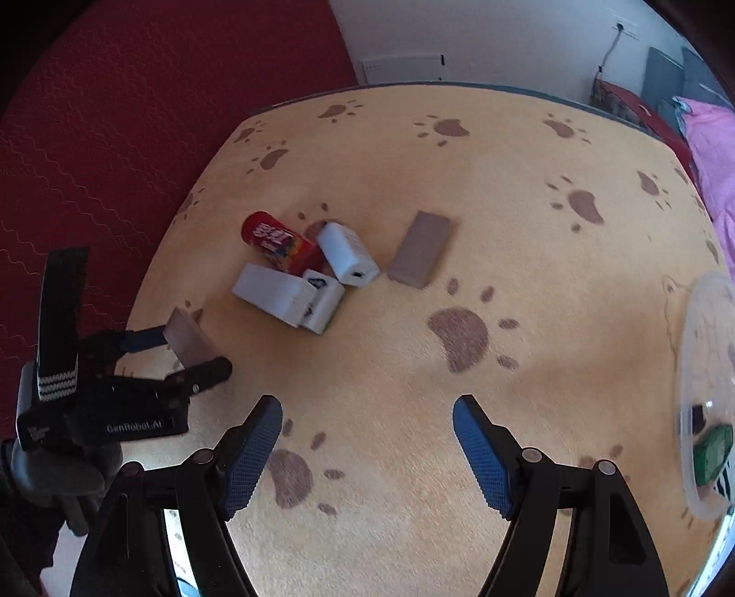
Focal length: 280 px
What's the 3D distance the spot at pixel (x=500, y=287) to the spot at pixel (x=235, y=486)? Round it.
Looks like 0.19 m.

What's the 3D distance the spot at pixel (x=137, y=317) to the spot at pixel (x=364, y=132)? Round it.
Looks like 0.37 m.

What's the 3D distance the spot at pixel (x=202, y=171) to the spot at pixel (x=584, y=404)? Round it.
Looks like 0.58 m.

depth of the spot at pixel (x=202, y=171)
Round it.
Roughly 0.37 m from the viewpoint.

Does the camera see the spot at pixel (x=364, y=132) from a shorter distance than the spot at pixel (x=235, y=486)? Return a boolean.
false

the depth at the spot at pixel (x=519, y=256)? Round it.
Roughly 0.19 m from the viewpoint.

Along the viewing direction, how far away is the spot at pixel (x=137, y=317)? Round it.
I'd estimate 0.28 m.

